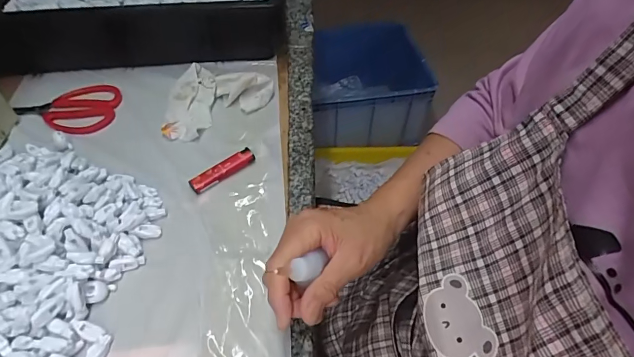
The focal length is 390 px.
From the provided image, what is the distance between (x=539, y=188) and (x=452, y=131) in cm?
18.8

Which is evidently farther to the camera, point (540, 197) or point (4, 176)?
point (4, 176)

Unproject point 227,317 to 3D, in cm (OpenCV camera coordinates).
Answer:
(-7.7, 11.8, 33.1)

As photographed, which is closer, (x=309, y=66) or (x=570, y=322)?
(x=570, y=322)

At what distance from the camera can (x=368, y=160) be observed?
4.717 feet

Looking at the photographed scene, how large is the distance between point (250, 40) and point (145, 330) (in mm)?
413

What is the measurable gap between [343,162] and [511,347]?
1217 mm

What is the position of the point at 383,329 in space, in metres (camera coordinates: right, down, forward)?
(0.066, 0.148, 0.382)

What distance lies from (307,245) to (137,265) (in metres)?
0.180

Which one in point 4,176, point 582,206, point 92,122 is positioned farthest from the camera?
point 92,122

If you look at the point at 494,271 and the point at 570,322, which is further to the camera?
the point at 494,271

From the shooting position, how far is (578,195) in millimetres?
208

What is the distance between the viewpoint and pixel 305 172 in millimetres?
446

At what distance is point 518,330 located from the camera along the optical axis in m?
0.212

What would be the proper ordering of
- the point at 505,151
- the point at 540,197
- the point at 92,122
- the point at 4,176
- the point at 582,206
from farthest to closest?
the point at 92,122 > the point at 4,176 > the point at 505,151 > the point at 540,197 > the point at 582,206

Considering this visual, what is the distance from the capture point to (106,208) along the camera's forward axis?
37.5 cm

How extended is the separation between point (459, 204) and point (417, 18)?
1.260 metres

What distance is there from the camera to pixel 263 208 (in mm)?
403

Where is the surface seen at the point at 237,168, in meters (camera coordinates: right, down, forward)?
(-0.088, -0.011, 0.431)

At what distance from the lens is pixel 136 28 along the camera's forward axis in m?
0.517

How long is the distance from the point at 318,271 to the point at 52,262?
225 mm

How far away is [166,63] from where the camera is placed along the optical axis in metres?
0.575

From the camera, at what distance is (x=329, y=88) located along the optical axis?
5.632ft
